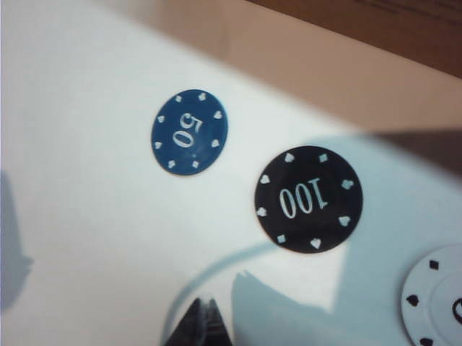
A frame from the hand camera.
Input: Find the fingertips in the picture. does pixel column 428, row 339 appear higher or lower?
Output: lower
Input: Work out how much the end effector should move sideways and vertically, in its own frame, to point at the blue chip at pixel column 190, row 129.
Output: left by 0.012 m / up by 0.022 m
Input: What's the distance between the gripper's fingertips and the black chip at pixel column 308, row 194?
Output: 0.051 m
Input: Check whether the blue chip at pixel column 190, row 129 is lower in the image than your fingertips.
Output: no
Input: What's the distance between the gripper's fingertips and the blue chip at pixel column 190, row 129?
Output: 0.075 m
